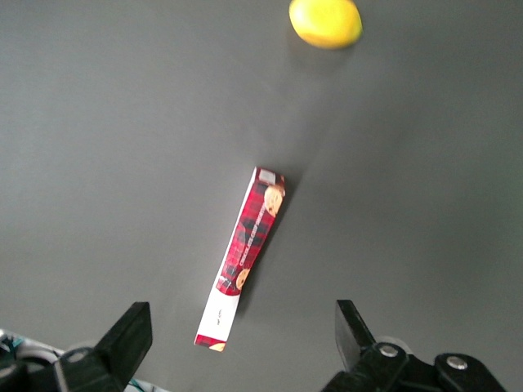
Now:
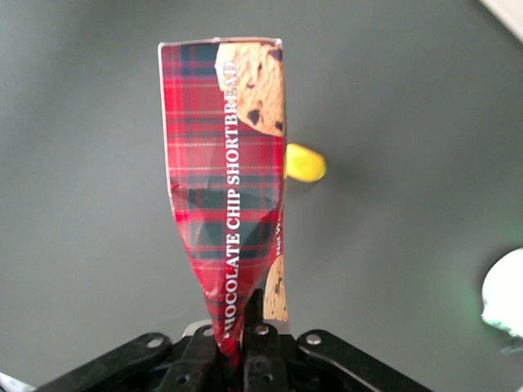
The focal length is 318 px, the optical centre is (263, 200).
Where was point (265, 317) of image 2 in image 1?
moved
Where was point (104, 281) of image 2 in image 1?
[88, 220]
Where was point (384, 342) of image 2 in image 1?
[440, 281]
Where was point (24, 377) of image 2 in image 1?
[23, 332]
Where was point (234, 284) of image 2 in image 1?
moved
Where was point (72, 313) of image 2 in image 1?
[59, 260]
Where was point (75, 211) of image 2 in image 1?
[40, 135]
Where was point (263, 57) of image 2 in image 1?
moved
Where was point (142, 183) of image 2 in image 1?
[115, 91]
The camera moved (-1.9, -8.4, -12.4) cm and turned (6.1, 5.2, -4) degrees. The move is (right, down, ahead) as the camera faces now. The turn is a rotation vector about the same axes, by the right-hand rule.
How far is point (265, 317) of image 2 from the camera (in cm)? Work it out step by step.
In image 1: it moved, so can't triangulate
Depth by eye ≈ 15.0 cm
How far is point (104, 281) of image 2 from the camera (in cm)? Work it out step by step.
In image 1: (88, 220)
Lens distortion: small
Corrected for the turn = (88, 220) rotated by (-6.1, -5.2, 4) degrees = (44, 242)
Shift in x = 44 - 104 = -60 px
Pixels from centre = 44 - 263 = -219 px
Depth = (focal length * move right - pixels from centre * move ahead) / shift = (318 * (-1.9) - (-219) * (-12.4)) / (-60) = (-604.2 - 2715.6) / (-60) = -3319.8 / (-60) = 55.3 cm
